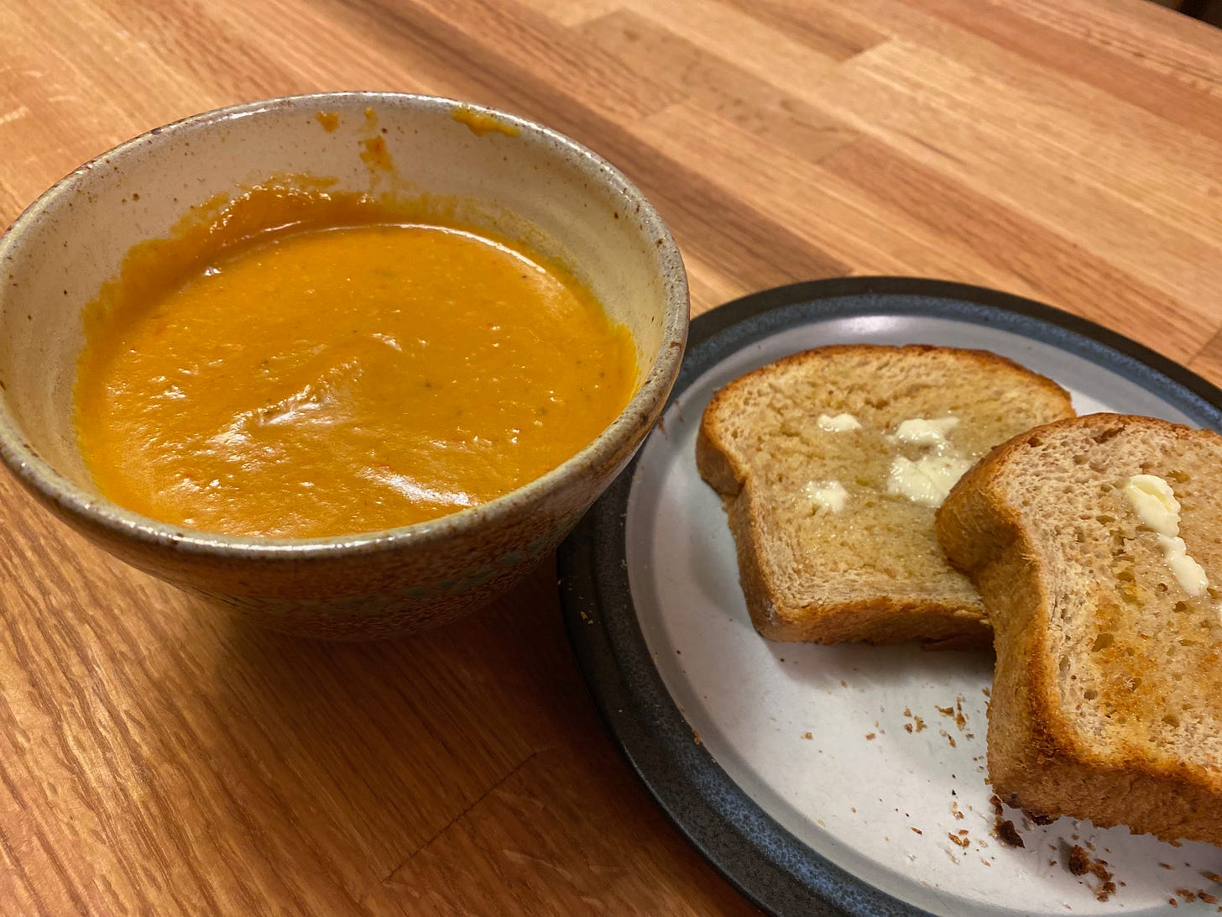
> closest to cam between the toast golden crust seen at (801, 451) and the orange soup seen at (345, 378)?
The orange soup
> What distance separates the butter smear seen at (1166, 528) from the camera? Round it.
0.32 m
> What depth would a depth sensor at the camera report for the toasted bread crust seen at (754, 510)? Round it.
0.32 m
